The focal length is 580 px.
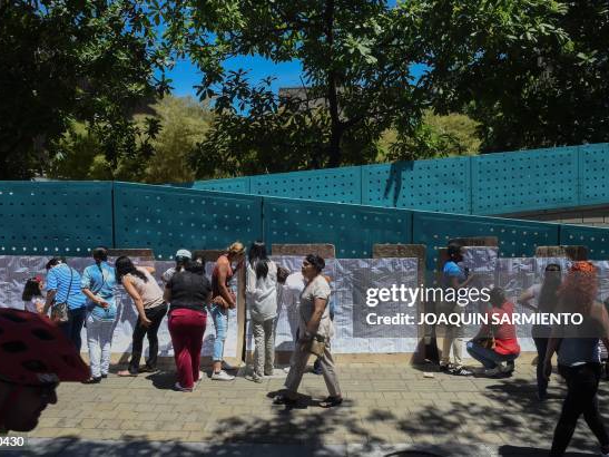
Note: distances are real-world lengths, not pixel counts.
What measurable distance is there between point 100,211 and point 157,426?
372cm

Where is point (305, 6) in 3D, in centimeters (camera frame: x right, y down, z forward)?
(2, -467, 1218)

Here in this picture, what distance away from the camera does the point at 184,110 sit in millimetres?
28749

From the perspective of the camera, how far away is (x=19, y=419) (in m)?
1.97

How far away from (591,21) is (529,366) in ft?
32.8

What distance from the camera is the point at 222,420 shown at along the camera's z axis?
6.08m

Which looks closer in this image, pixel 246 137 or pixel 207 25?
pixel 207 25

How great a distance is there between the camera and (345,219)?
8.71m

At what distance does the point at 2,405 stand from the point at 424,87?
1166cm

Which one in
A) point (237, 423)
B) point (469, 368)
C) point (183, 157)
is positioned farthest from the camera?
point (183, 157)

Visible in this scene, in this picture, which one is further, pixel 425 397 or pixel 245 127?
pixel 245 127

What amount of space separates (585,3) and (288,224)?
34.0 ft

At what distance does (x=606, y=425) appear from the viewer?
5.92 meters

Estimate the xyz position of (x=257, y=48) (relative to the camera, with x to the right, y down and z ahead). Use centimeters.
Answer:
(-105, -401, 1290)

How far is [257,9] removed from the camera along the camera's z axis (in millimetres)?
11740

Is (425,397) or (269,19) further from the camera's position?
(269,19)

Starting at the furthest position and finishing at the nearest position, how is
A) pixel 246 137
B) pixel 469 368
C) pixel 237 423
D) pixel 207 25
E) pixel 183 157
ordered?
pixel 183 157 > pixel 246 137 > pixel 207 25 > pixel 469 368 > pixel 237 423

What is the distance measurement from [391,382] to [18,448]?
4275 millimetres

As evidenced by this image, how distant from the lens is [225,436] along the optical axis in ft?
18.6

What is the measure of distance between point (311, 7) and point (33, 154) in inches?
298

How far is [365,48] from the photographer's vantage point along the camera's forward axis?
1078 centimetres

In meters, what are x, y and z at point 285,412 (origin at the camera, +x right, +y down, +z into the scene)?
(-0.21, 2.01, 6.31)

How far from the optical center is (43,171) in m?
18.7
